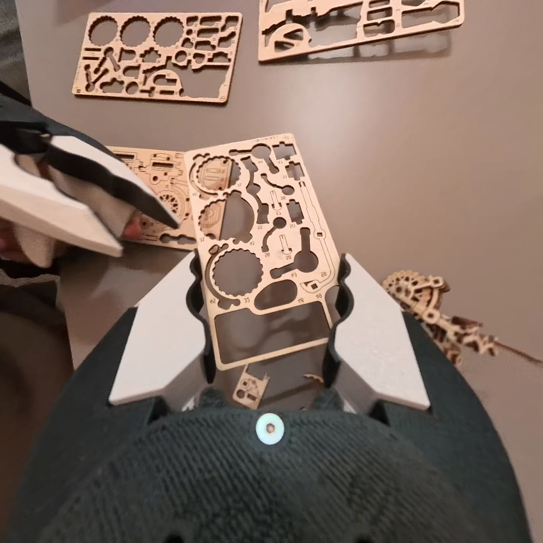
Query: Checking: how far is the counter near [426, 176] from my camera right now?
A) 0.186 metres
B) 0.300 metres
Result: A)
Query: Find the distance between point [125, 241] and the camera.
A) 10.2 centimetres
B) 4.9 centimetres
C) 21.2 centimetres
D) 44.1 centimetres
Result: C)
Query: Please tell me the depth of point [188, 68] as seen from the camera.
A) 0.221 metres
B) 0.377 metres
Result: A)
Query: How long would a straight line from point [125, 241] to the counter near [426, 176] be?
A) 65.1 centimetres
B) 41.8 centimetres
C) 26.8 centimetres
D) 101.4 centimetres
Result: C)
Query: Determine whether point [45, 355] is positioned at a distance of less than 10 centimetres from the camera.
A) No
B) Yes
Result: A)
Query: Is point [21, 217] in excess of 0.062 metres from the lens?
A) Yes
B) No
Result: A)
